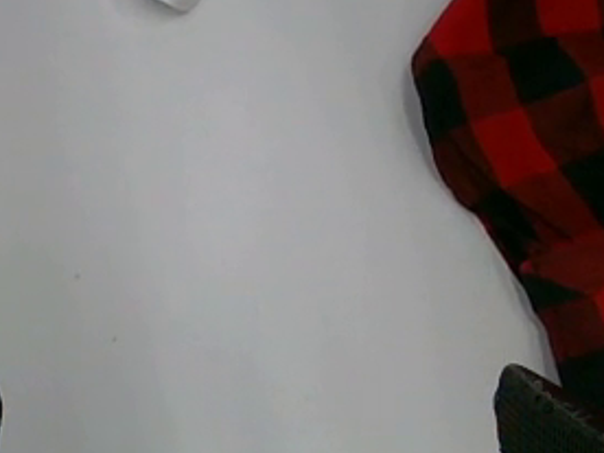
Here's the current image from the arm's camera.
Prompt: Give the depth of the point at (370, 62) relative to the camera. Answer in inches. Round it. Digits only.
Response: 19

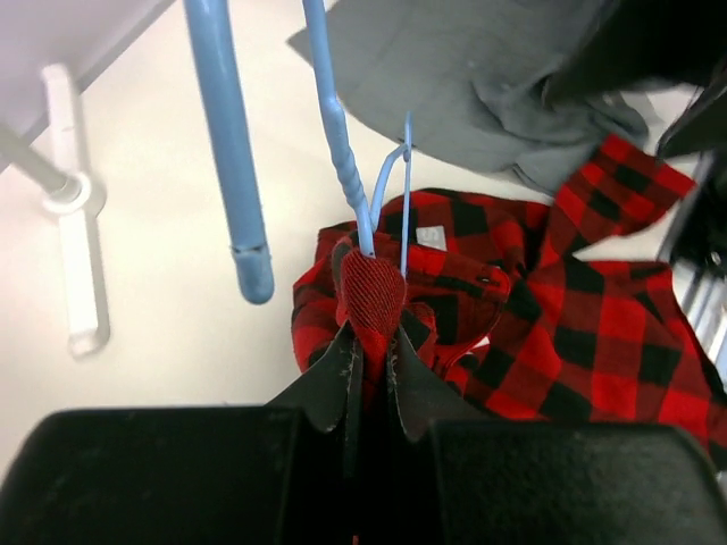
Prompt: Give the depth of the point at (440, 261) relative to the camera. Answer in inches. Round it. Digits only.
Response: 13

